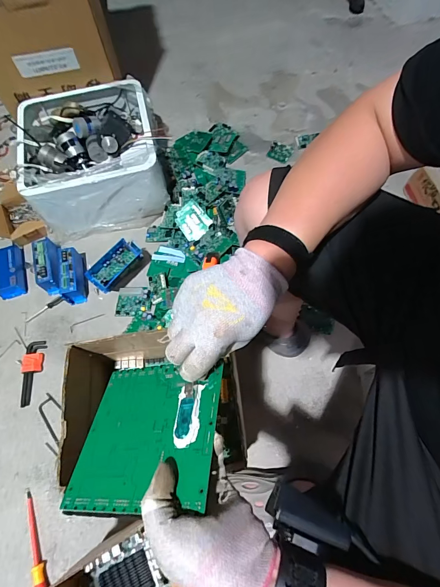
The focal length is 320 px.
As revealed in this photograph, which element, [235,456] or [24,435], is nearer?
[235,456]

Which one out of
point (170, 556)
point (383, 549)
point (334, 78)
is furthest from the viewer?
point (334, 78)

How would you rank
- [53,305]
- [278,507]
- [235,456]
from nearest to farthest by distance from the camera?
[278,507] < [235,456] < [53,305]

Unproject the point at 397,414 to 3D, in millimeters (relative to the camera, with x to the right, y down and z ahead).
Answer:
(210, 143, 379)

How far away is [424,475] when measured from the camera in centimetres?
34.8

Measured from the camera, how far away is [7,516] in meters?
0.749

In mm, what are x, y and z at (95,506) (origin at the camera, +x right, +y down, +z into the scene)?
(-114, 197, 296)

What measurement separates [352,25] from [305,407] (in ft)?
5.273

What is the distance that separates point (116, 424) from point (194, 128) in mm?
1105

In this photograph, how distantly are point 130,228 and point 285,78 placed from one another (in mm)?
858

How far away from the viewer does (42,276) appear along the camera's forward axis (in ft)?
2.970

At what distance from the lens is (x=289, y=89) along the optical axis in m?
1.235

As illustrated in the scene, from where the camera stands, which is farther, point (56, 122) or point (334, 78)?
point (334, 78)

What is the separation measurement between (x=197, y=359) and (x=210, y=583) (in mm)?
161

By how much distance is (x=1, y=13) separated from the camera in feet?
2.502

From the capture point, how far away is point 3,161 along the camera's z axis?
1.140 metres

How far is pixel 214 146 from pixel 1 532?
1225 mm

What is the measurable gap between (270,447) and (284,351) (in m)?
0.235

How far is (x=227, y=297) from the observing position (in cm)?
31.2

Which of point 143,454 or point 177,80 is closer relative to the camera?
point 143,454

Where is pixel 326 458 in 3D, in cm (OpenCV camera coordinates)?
(25.5, 39.6, 77.0)

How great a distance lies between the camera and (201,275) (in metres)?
0.334

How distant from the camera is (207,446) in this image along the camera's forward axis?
29.8 cm
